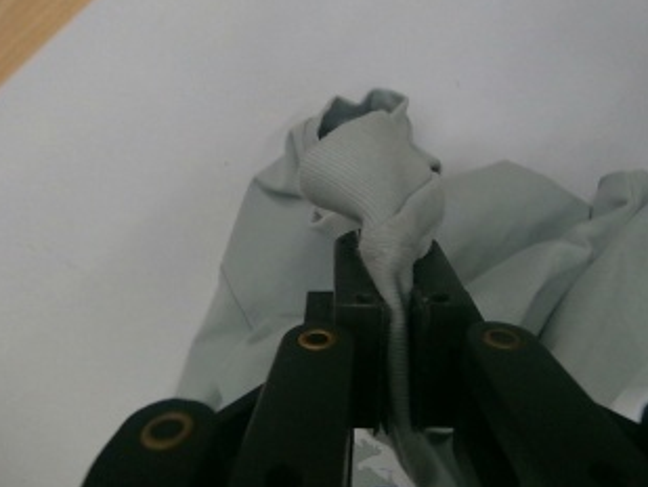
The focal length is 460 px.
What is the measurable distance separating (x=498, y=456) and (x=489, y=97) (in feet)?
0.768

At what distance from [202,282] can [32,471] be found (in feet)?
0.419

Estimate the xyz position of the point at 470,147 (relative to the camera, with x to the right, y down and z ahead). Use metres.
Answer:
(0.081, -0.053, 0.249)

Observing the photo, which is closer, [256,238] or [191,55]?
[256,238]

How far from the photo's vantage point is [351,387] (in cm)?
6.5

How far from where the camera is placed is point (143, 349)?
242mm

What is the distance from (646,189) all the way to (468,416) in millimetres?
168

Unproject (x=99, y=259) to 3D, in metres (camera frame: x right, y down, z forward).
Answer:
(-0.126, 0.009, 0.256)

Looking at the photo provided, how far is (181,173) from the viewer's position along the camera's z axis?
0.862 ft

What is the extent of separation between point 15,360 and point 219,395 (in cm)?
11.7

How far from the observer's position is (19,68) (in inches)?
11.35

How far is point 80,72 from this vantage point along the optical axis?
0.930ft

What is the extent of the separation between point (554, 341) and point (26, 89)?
324mm

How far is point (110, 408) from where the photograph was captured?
0.237 meters

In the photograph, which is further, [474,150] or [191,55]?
[191,55]

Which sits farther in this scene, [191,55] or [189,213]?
[191,55]

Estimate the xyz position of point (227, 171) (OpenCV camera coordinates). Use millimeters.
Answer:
(-55, -41, 260)

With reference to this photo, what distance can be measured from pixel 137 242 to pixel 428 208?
7.79 inches

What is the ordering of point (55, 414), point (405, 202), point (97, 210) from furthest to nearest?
1. point (97, 210)
2. point (55, 414)
3. point (405, 202)

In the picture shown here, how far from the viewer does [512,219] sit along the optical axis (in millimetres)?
196

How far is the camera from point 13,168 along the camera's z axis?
27.3 cm

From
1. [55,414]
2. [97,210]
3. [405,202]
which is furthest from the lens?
[97,210]

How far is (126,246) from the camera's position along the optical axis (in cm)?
25.6
